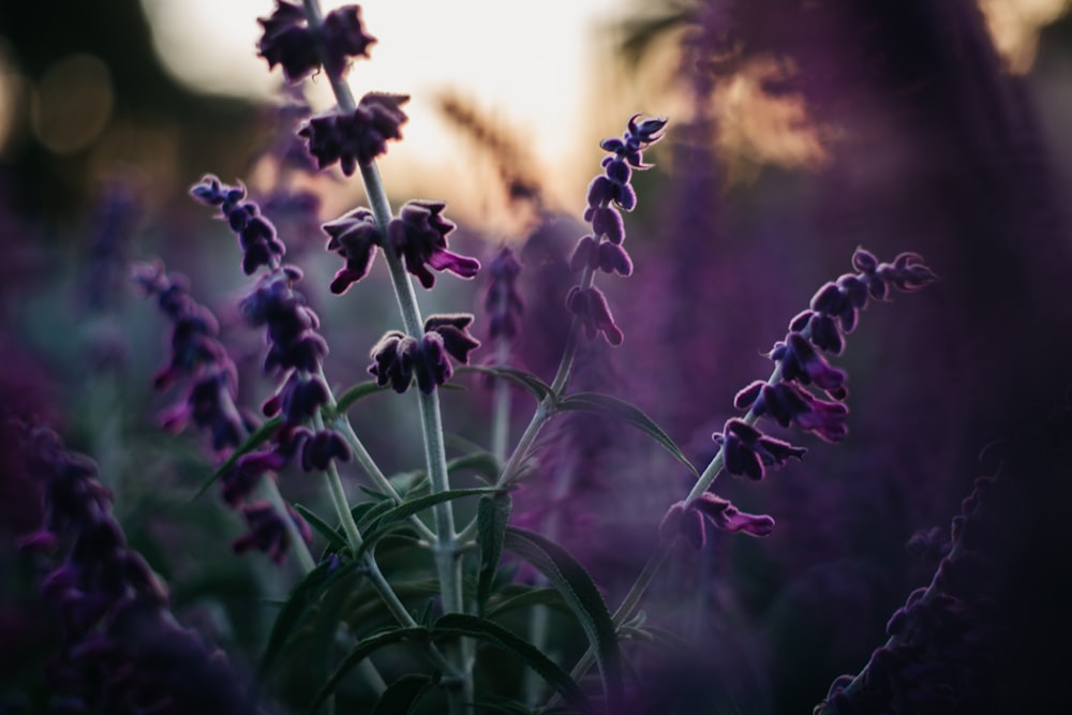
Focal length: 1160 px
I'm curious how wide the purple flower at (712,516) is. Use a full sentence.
The breadth of the purple flower at (712,516) is about 2.2 centimetres.
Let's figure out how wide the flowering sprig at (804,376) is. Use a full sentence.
Width-wise, the flowering sprig at (804,376) comes in at 3.7 centimetres.
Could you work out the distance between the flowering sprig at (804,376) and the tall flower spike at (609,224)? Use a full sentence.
Taking depth into account, the flowering sprig at (804,376) and the tall flower spike at (609,224) are 9.6 centimetres apart.
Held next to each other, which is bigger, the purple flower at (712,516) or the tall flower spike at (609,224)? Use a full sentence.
Comparing the purple flower at (712,516) with the tall flower spike at (609,224) by longest dimension, the larger is the tall flower spike.
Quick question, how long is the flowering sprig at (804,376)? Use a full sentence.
Physically, the flowering sprig at (804,376) is about 13.9 centimetres in length.
